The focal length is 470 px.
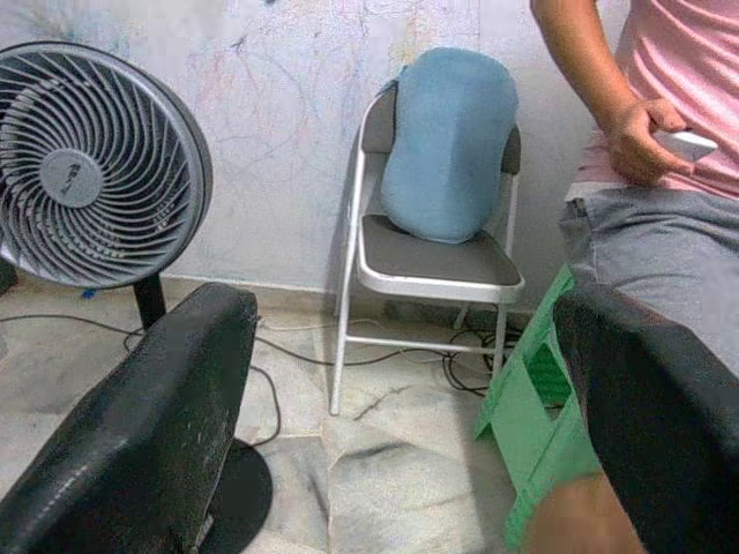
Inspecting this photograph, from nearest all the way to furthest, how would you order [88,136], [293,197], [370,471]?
[88,136] < [370,471] < [293,197]

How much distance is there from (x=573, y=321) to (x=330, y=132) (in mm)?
1121

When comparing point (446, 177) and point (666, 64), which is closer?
point (666, 64)

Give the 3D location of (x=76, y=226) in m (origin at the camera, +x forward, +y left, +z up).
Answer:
(0.517, 0.325, 0.051)

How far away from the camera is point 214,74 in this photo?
1081 millimetres

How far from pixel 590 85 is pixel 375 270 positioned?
1.569ft

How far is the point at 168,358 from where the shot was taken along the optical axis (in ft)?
0.215

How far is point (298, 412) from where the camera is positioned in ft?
3.443

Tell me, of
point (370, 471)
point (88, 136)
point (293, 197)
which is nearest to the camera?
point (88, 136)

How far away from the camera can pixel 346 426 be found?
3.398ft

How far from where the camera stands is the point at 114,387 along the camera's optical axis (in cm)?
6.1

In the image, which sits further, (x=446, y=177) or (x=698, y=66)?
(x=446, y=177)

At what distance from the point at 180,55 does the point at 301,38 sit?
281mm

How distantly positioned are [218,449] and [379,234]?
988mm

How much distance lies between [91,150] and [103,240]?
99mm

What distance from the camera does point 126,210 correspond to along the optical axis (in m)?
0.510

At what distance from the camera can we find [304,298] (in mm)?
1337

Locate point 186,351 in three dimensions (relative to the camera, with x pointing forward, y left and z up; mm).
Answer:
(68, 27, -11)

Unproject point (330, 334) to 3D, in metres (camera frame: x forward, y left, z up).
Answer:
(1.286, 0.107, -0.169)

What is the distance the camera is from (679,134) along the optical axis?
557mm

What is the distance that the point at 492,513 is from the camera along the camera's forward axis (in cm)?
91.5

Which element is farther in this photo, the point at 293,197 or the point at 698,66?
the point at 293,197
